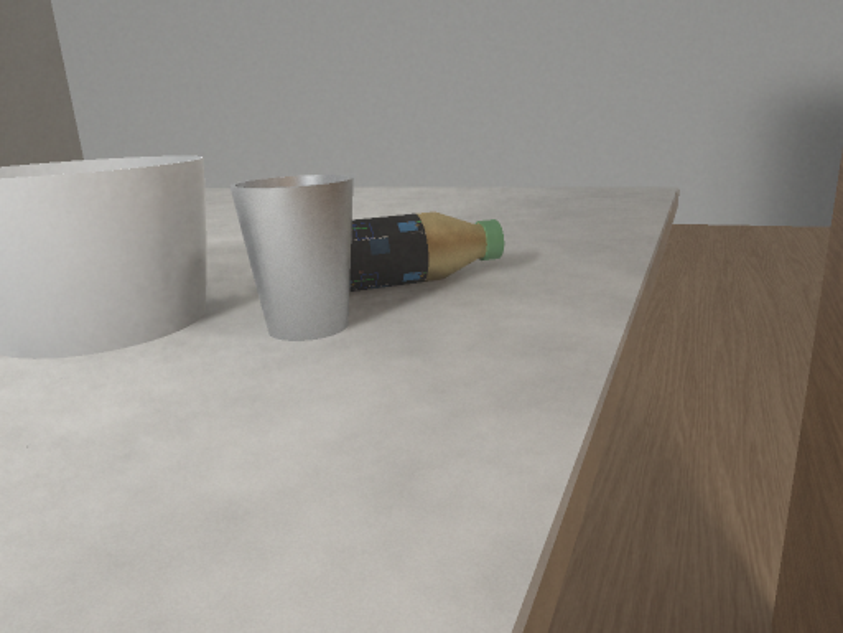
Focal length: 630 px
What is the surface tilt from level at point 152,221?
About 83 deg

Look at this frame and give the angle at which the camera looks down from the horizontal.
About 18 deg

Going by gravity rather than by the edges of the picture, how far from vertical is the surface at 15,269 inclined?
About 8 deg

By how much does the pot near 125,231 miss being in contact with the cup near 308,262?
About 32mm

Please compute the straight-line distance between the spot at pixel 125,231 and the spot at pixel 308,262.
About 99mm

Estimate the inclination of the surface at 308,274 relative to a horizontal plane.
About 83 deg

